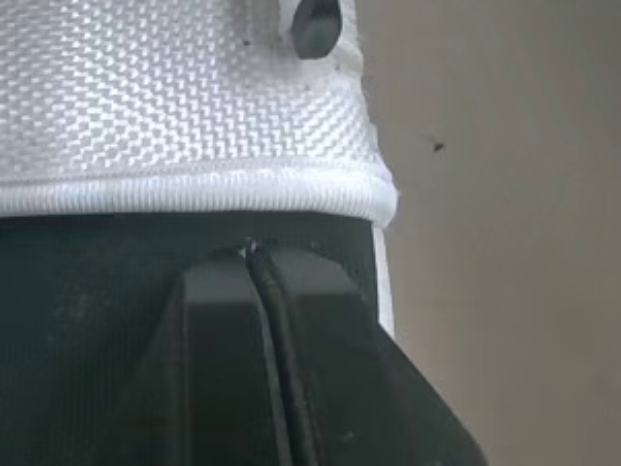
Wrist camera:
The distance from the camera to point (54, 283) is 3.8 in.
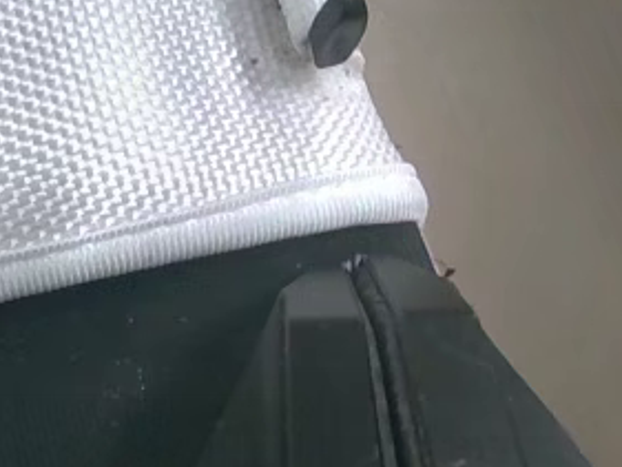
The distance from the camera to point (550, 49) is 6.0 in.
